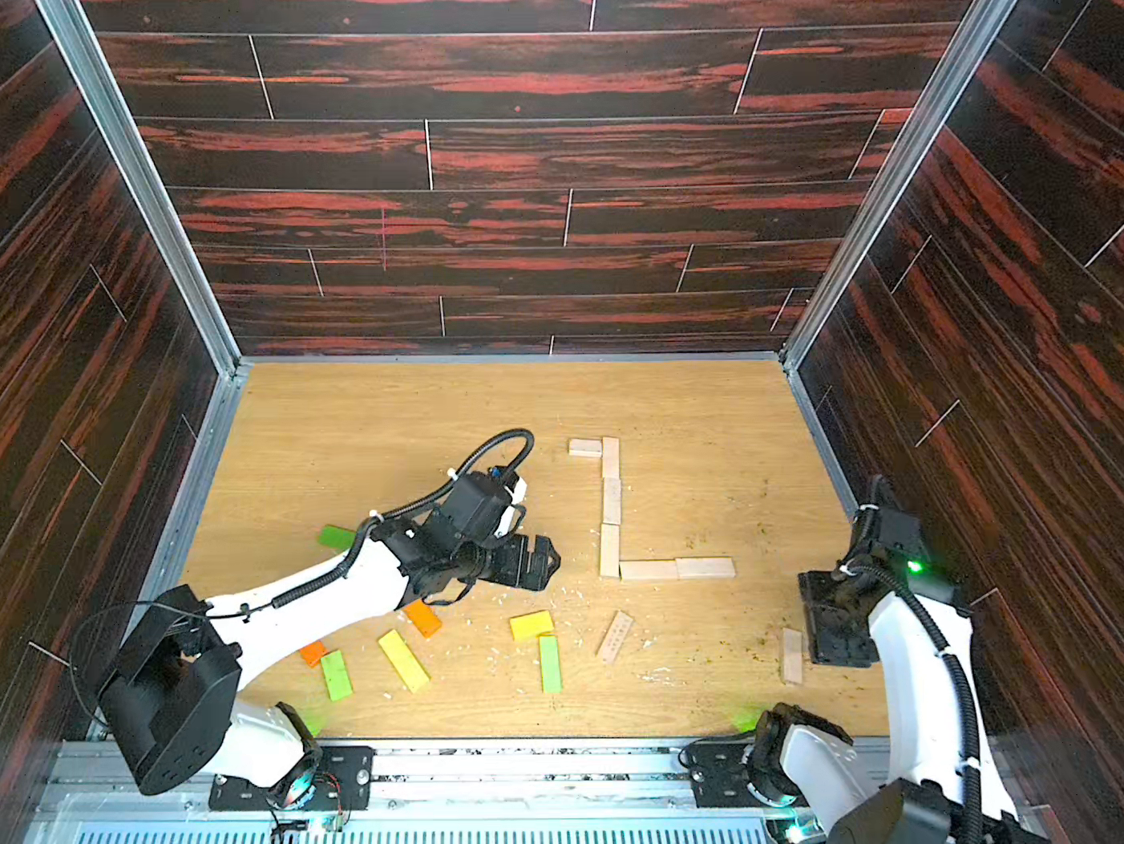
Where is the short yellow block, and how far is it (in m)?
(534, 625), 0.866 m
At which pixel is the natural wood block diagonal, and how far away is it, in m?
(645, 570), 0.915 m
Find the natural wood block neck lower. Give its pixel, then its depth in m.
(612, 493), 1.006 m
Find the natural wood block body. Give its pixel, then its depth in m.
(610, 533), 0.960 m
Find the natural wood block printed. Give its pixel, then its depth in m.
(616, 636), 0.852 m
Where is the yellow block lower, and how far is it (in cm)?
(397, 650), 84.4 cm
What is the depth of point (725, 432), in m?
1.108
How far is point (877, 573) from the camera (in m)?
0.555
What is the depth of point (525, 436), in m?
0.673
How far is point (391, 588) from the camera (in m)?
0.555
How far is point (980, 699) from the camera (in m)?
0.452
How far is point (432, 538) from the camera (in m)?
0.647
